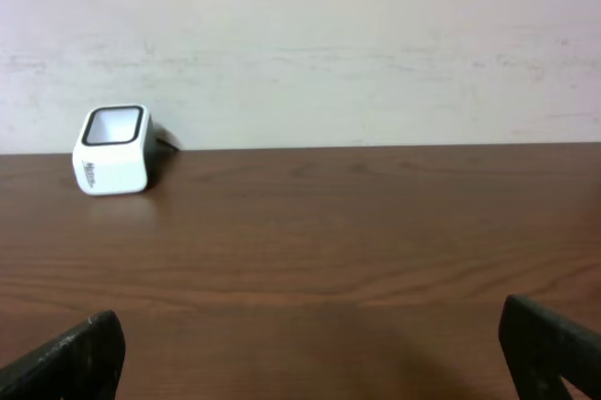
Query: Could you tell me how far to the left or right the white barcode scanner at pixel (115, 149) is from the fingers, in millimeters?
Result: 238 mm to the left.
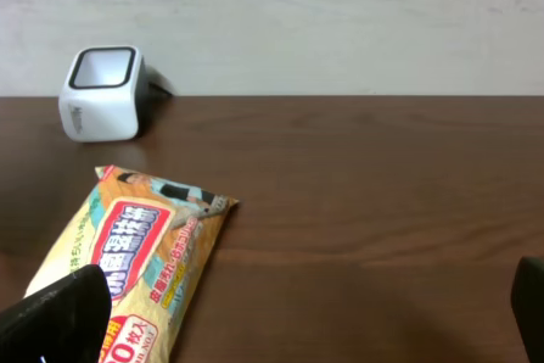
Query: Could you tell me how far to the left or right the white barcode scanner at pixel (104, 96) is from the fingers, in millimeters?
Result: 237 mm to the left.
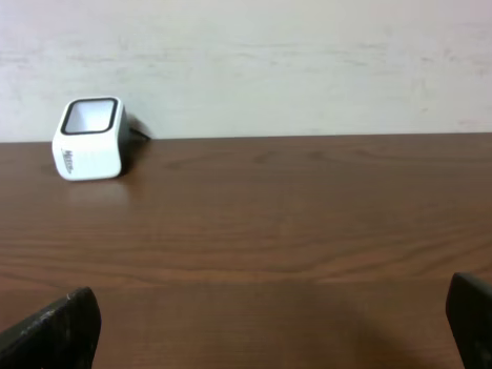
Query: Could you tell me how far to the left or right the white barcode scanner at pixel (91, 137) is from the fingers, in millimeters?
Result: 238 mm to the left.
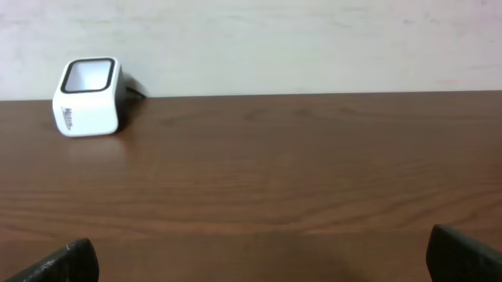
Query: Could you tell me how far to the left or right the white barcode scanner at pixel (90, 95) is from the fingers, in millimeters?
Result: 238 mm to the left.
